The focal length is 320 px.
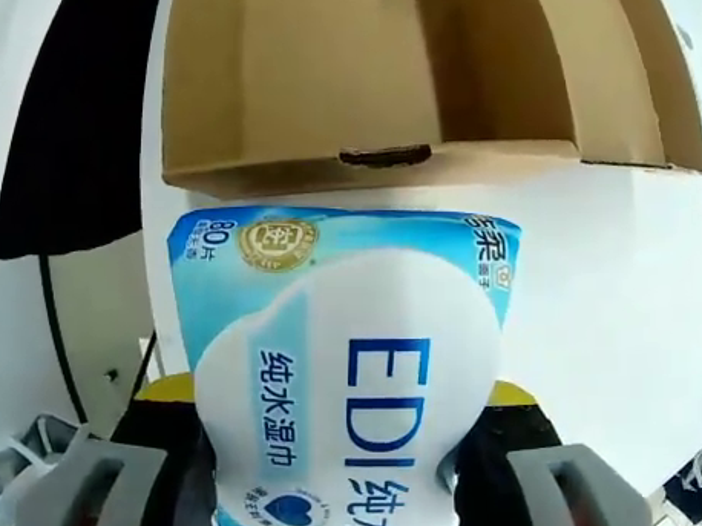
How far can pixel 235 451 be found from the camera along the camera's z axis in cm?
7.0

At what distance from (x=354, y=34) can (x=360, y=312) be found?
182 mm

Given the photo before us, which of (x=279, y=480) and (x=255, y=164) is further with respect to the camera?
(x=255, y=164)

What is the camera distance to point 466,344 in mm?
67

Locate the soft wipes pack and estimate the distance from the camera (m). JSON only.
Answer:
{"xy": [337, 381], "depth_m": 0.068}

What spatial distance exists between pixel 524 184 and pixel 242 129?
0.584ft

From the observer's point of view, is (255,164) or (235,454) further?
(255,164)

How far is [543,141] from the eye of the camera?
9.2 cm

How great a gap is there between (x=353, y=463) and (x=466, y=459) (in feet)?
0.10

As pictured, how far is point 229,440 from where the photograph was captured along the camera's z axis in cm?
7.0

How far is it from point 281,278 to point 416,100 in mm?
152

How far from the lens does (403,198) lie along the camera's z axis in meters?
0.18

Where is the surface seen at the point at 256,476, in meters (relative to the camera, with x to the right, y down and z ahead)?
(-0.023, 0.058, 0.071)

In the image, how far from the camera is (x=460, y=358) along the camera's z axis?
6.7 cm

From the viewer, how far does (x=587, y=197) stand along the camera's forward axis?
0.597 feet

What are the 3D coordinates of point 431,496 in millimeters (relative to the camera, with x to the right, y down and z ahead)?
(24, 65, 71)

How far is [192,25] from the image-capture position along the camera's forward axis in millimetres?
101
